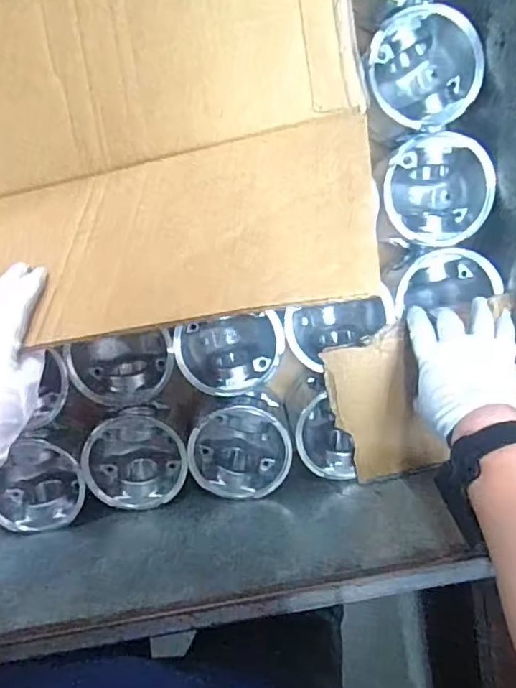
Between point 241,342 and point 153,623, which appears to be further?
point 241,342

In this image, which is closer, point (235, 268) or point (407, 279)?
point (235, 268)

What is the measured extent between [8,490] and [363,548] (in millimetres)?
422

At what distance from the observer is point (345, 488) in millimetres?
593

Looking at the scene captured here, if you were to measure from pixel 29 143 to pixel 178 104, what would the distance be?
0.146 m

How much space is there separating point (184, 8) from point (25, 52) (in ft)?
0.491

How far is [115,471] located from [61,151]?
14.03 inches

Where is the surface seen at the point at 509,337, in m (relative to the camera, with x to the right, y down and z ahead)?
(0.238, -0.006, 0.500)

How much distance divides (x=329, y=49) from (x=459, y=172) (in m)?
0.251

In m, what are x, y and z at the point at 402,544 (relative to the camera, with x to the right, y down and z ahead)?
(0.128, 0.178, 0.468)

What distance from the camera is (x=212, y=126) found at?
444 mm

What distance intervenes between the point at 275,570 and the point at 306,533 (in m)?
0.062

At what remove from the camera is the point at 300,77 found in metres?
0.417

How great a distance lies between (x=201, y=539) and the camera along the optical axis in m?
0.533

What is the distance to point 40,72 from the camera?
46.9 centimetres

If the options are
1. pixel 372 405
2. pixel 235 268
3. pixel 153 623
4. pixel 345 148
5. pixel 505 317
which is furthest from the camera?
pixel 372 405

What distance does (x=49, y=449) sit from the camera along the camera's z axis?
59.1 cm

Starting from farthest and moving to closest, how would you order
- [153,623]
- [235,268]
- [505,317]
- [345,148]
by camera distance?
[505,317]
[153,623]
[345,148]
[235,268]

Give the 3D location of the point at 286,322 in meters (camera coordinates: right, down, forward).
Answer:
(0.030, -0.023, 0.554)

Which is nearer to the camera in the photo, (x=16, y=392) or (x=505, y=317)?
(x=16, y=392)

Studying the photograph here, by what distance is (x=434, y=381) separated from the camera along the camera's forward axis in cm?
46.4

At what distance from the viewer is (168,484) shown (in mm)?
612

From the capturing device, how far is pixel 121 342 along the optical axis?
62.0cm
